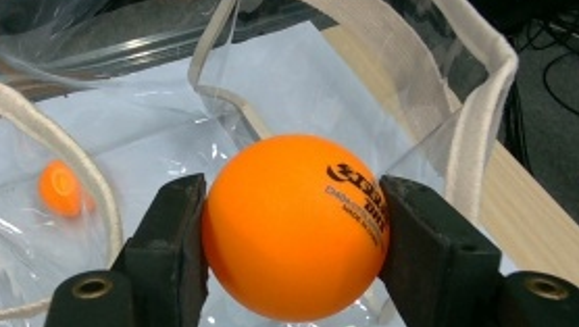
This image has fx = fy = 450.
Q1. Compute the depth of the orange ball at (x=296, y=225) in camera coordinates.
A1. roughly 0.079m

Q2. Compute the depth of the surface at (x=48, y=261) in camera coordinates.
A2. roughly 0.286m

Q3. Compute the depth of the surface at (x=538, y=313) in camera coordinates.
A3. roughly 0.064m

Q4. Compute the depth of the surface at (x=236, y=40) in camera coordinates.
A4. roughly 0.426m

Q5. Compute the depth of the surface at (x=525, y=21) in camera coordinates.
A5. roughly 1.531m

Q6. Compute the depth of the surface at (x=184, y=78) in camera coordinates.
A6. roughly 0.387m

